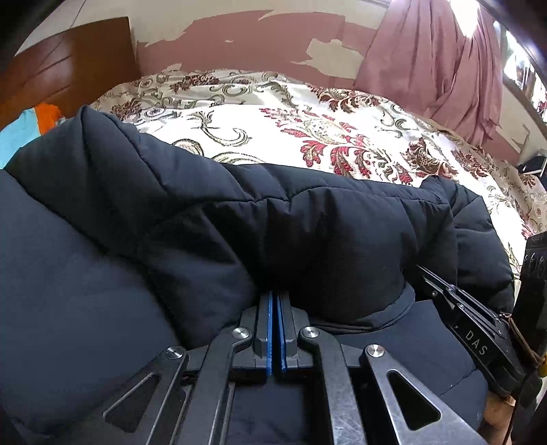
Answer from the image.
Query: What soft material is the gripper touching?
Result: Fabric
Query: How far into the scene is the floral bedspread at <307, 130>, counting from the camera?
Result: Roughly 20.5 cm from the viewpoint.
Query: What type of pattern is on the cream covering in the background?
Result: Floral
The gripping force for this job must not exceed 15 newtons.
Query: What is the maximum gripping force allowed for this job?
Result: 15 newtons
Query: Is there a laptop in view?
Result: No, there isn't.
